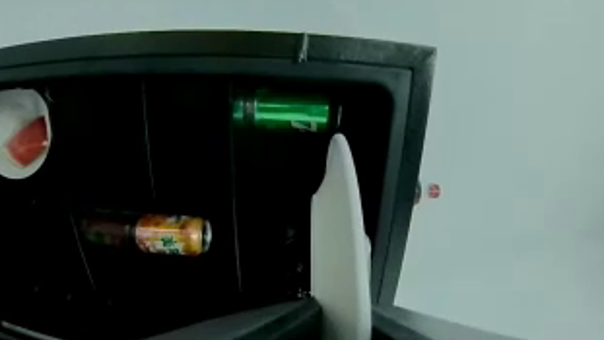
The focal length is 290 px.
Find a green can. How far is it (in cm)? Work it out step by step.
Location: (290, 113)
Edges: (233, 107), (336, 116)
Size in pixels = √((336 - 233)² + (116 - 107)²) = 103 px
Real size ≈ 13.1 cm
Depth = focal length × real size / size in pixels = 290 × 13.1 / 103 = 36.9 cm
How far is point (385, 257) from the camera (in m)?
0.288
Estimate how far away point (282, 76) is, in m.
0.225
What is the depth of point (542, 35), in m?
0.564
